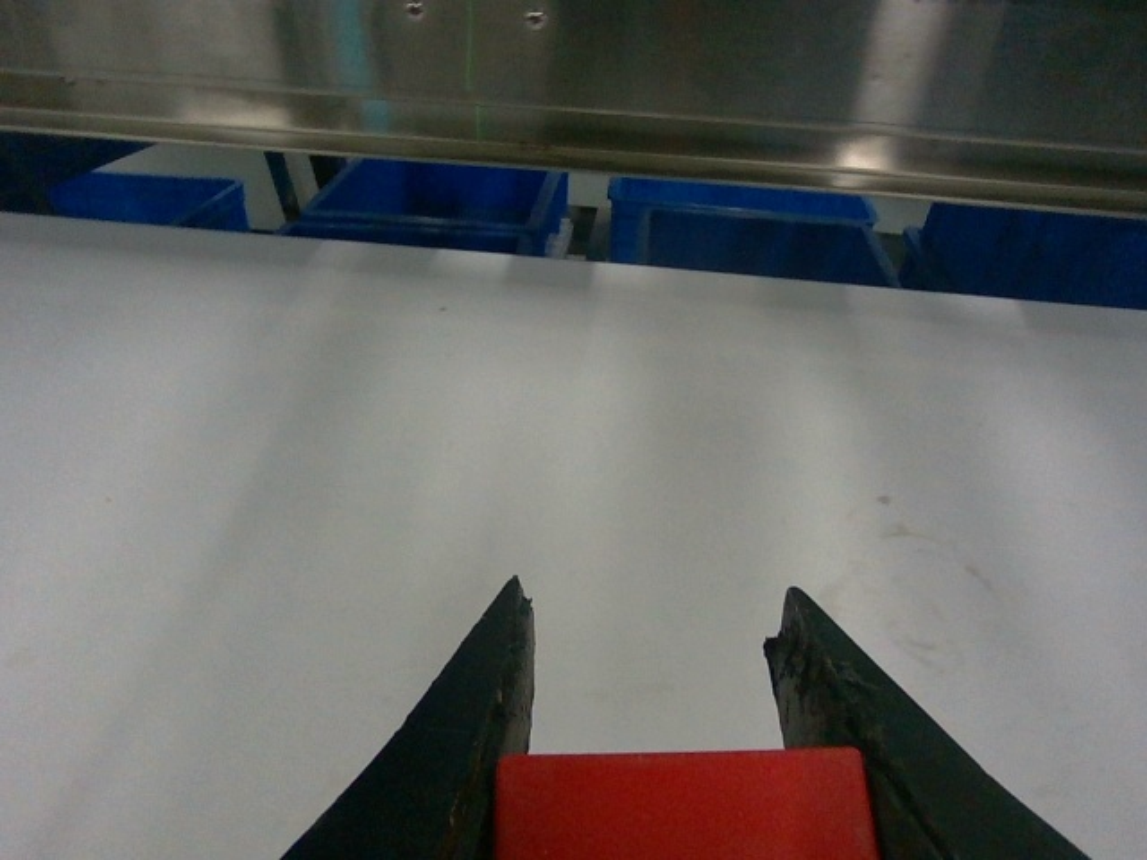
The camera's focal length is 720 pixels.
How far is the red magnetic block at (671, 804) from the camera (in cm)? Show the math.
Actual span ≈ 3.7 cm
Edge pixels: (495, 804), (868, 804)
Span in the image = 868 − 495 = 373 px
Depth = focal length × actual span / span in the image = 720 × 3.7 / 373 = 7.1 cm
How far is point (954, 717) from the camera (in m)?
0.274
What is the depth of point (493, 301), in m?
0.440
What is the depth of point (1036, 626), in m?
0.302
